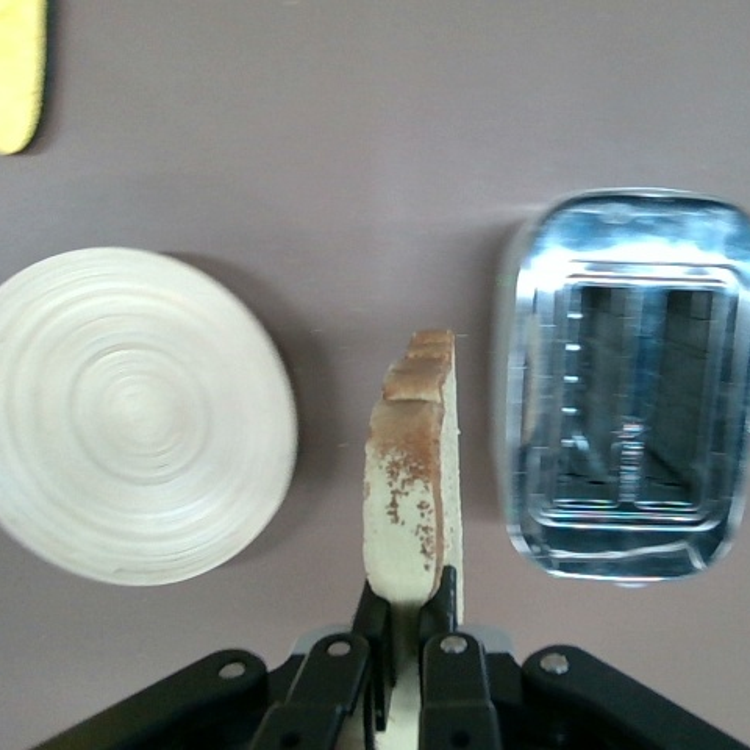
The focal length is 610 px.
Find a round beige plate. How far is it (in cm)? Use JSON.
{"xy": [125, 430], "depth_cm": 55.1}
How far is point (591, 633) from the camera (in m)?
0.596
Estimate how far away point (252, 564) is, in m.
0.588
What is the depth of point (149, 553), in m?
0.552
